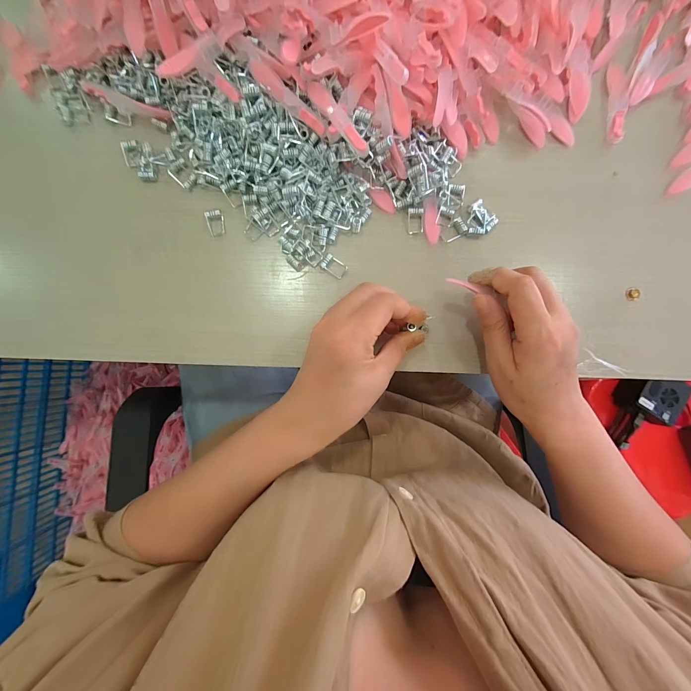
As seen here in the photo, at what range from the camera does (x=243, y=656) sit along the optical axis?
5.44 inches

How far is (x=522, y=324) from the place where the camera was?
21.1 centimetres

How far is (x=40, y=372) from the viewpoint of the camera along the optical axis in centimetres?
69.9

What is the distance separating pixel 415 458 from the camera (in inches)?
12.33

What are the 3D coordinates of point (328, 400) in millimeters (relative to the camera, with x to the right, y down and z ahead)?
(-12, 38, 216)

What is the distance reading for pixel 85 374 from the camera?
795 millimetres

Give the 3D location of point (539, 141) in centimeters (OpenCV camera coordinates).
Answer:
(17.4, -18.3, 27.9)

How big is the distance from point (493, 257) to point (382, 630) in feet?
0.917

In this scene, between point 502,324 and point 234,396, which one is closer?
point 502,324

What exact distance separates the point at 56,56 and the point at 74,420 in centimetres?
73.6

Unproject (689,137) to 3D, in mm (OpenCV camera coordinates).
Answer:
(307, -185, 277)

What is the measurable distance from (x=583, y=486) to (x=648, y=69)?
1.202 ft

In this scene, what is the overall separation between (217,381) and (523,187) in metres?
0.404

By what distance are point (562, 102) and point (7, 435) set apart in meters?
1.025

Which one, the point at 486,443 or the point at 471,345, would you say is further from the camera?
the point at 486,443

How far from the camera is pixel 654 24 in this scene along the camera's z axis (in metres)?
0.281

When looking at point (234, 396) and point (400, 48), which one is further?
point (234, 396)

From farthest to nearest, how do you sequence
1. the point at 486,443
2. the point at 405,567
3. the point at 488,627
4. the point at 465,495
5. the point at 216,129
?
the point at 486,443 → the point at 216,129 → the point at 465,495 → the point at 405,567 → the point at 488,627

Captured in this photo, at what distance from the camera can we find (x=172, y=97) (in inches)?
10.98

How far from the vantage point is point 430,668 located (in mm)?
157

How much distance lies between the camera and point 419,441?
0.324 meters

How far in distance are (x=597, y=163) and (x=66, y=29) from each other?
491 mm

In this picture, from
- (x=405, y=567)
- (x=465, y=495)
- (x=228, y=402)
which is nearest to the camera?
(x=405, y=567)
